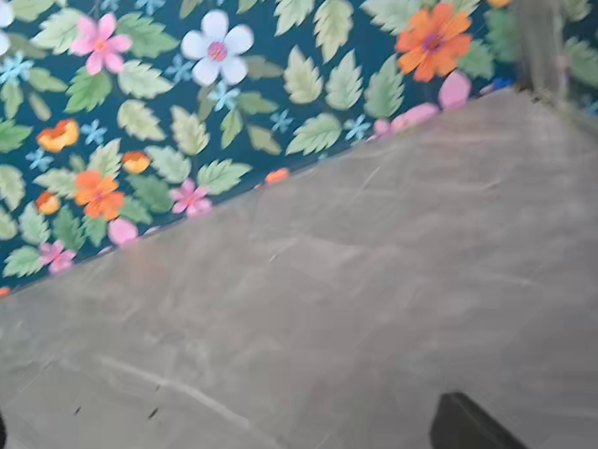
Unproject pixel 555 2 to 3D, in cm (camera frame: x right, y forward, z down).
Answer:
(27.2, 51.9, -23.0)

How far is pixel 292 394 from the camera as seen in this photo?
384 mm

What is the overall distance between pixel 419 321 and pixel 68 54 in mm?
478

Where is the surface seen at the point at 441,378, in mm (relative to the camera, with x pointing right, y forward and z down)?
(96, 358, 99)

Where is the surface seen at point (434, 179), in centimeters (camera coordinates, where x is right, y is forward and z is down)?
(13.6, 50.1, -4.8)

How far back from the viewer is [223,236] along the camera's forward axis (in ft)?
1.839

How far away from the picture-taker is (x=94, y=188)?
607mm

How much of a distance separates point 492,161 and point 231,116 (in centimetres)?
30.2

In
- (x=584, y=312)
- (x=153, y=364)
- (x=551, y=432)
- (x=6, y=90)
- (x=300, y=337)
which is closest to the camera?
(x=551, y=432)

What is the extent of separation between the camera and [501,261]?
40.8cm

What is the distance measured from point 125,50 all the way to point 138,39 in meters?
0.022

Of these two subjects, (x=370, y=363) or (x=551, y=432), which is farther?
(x=370, y=363)

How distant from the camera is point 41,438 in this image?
0.435 m

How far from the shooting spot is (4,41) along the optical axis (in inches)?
18.61

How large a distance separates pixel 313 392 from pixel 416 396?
0.076 metres

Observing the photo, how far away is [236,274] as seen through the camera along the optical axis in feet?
1.653

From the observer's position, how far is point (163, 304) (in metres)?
0.509

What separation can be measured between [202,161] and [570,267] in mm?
416

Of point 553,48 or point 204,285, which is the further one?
point 553,48

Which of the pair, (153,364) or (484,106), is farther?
(484,106)

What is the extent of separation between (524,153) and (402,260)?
0.164 metres

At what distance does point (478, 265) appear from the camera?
414 mm

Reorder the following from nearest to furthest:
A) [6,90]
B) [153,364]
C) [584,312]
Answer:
[584,312], [153,364], [6,90]
